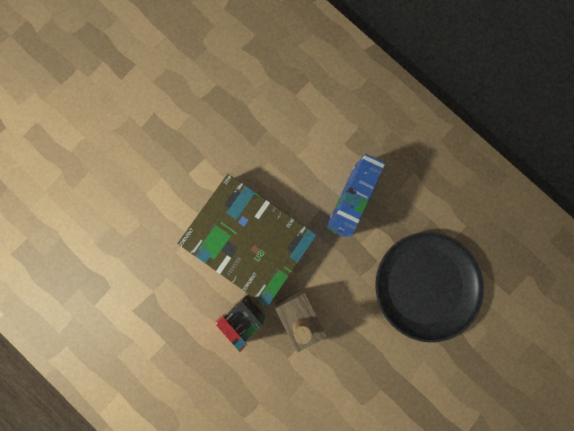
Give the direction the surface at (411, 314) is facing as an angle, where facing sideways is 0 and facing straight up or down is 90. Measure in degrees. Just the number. 89
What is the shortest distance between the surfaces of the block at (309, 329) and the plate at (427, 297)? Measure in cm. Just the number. 11.3
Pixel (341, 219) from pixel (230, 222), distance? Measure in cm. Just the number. 19.8
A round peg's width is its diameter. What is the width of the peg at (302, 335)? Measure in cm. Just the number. 2.7
